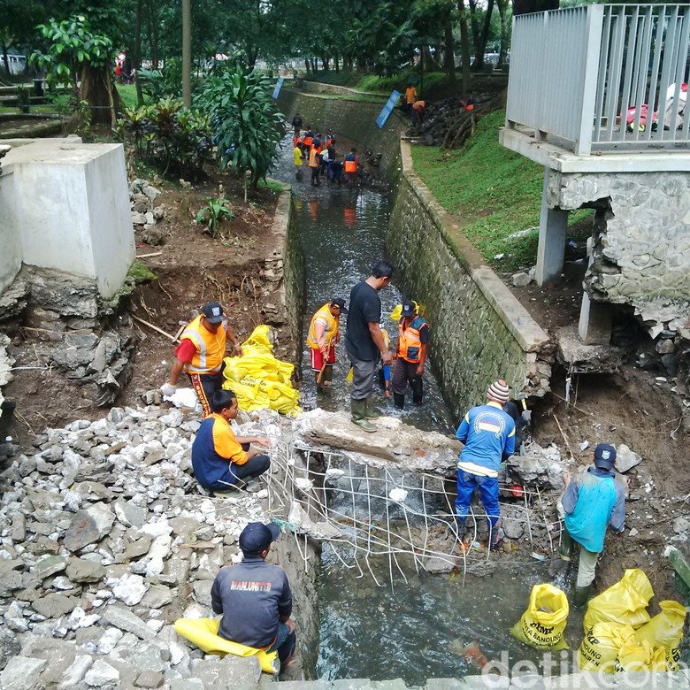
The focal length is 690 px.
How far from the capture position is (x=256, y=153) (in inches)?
527

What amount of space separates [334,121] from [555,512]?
2780 cm

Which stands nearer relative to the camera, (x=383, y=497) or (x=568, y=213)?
(x=383, y=497)

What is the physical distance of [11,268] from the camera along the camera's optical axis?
7.30m

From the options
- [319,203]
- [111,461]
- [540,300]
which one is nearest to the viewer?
[111,461]

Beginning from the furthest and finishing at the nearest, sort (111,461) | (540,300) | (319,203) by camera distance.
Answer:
(319,203), (540,300), (111,461)

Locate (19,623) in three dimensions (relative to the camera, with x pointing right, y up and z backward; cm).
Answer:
(-205, -176, -436)

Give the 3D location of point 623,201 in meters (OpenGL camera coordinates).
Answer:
(2.71, 1.40, -6.73)

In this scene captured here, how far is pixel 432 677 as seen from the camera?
540 cm

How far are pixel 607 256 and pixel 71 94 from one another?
44.4 ft

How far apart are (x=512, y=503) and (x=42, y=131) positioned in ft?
43.1

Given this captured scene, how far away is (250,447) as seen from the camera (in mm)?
6266

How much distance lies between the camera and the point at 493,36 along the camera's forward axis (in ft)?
127

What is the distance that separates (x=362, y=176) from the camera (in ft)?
80.1

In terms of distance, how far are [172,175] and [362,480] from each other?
8.57 meters

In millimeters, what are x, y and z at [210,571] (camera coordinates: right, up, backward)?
(-985, -1662, -5086)

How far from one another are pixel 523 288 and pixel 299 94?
32.5 m

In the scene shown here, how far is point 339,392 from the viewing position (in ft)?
33.4

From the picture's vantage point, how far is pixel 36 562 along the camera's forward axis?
16.0ft

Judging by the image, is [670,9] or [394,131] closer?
[670,9]

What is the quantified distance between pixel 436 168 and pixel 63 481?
14.1 meters

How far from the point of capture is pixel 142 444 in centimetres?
650

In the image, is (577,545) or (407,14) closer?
(577,545)
